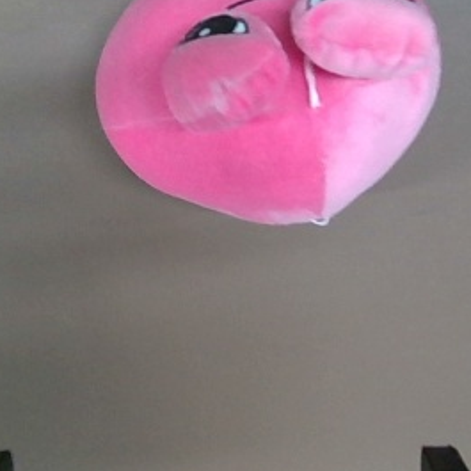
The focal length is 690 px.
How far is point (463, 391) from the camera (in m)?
0.51
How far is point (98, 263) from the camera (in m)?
0.47
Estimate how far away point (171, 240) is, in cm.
47.0
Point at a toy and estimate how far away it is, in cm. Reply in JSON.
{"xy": [269, 75], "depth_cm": 25.8}
